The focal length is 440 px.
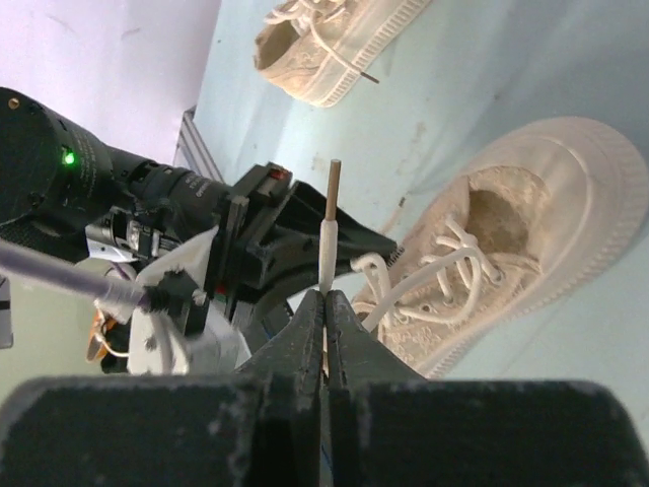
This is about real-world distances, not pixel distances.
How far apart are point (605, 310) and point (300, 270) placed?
17.5 centimetres

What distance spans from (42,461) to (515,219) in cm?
24.9

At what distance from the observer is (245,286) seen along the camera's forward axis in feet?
0.749

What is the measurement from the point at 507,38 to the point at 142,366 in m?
0.295

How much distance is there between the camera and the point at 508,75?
291 mm

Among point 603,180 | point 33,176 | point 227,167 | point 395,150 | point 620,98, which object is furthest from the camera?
point 227,167

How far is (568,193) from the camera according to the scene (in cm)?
21.3

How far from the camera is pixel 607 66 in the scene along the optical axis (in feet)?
0.791

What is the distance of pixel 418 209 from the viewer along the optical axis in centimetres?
35.7

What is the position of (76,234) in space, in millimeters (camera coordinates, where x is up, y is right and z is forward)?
(4, -125, 220)

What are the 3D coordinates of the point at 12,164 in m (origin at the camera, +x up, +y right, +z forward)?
(0.031, -0.122, 0.169)

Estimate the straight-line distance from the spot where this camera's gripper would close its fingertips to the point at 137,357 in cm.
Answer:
8.9

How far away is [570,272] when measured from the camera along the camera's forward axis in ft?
0.756

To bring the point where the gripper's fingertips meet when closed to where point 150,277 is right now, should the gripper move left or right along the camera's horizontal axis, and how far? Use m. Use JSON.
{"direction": "left", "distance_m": 0.070}

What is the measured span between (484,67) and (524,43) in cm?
3.1

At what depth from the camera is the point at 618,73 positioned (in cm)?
23.7

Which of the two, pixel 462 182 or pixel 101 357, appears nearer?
pixel 462 182

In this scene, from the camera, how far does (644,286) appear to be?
229mm

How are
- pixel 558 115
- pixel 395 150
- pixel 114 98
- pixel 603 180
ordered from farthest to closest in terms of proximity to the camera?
pixel 114 98 → pixel 395 150 → pixel 558 115 → pixel 603 180

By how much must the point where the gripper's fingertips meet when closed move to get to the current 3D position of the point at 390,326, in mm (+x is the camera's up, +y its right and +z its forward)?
(-36, 44, 138)

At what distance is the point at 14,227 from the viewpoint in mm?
174

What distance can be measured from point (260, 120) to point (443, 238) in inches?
15.48

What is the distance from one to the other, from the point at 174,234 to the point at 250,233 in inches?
1.87

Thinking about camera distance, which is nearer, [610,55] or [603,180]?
[603,180]

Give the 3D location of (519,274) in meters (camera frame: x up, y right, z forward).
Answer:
(-0.017, 0.107, 0.237)

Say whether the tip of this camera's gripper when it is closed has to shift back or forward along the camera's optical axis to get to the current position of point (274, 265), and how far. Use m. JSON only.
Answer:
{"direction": "forward", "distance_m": 0.072}
